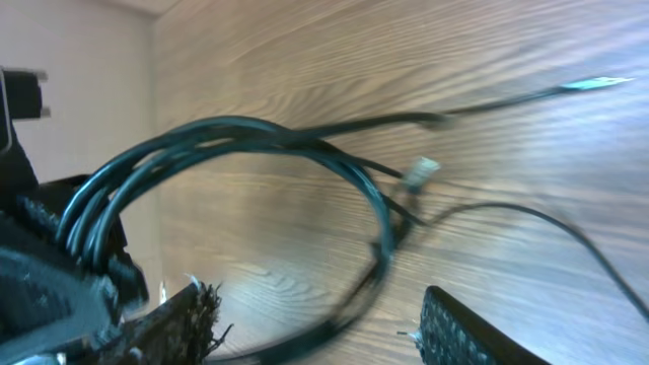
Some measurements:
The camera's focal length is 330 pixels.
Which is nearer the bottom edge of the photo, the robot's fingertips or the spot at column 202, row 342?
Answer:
The spot at column 202, row 342.
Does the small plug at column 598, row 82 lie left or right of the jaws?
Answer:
Right.
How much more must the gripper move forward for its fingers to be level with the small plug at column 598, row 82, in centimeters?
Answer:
About 18.8cm.
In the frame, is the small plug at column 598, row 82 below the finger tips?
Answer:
No.
